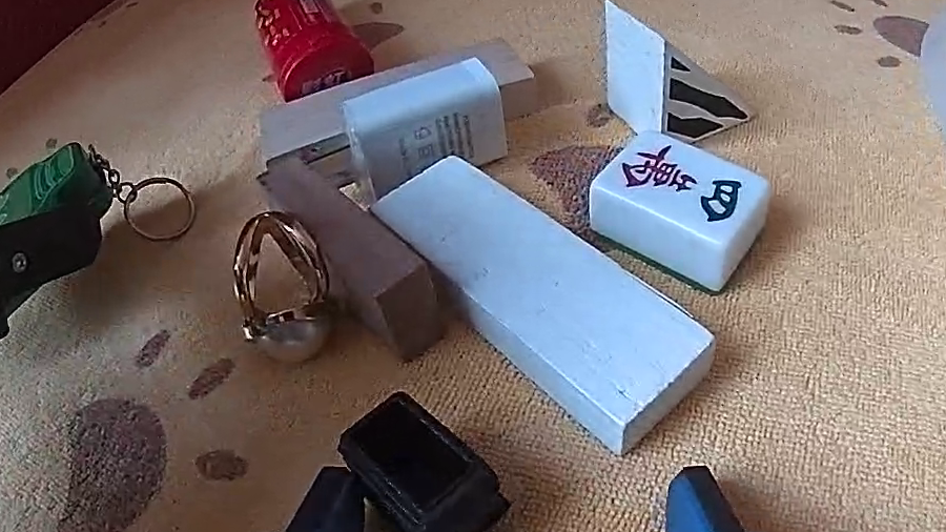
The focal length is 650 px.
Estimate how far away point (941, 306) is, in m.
0.144
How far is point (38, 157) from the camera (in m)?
0.239
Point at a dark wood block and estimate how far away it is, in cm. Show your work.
Position in the image: (358, 254)
Opposite edges: (330, 279), (382, 223)
Size in the image = sqrt((382 - 330)**2 + (279 - 223)**2) = 76 px
Actual size ~ 1.7 cm
Distance from the camera = focal length * actual size / size in the image = 650 * 1.7 / 76 = 14.5 cm
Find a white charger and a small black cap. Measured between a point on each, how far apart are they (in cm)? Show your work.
White charger: pixel (427, 131), depth ~ 17.1 cm
Small black cap: pixel (427, 491), depth ~ 10.8 cm
Difference in the image plane ~ 8.0 cm
Depth difference = 17.1 - 10.8 = 6.3 cm
Distance = sqrt(difference in the image plane**2 + depth difference**2) = sqrt(8.0**2 + 6.3**2) = 10.2 cm
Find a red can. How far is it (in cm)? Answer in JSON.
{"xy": [304, 43], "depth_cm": 20.0}
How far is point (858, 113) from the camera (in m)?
0.195
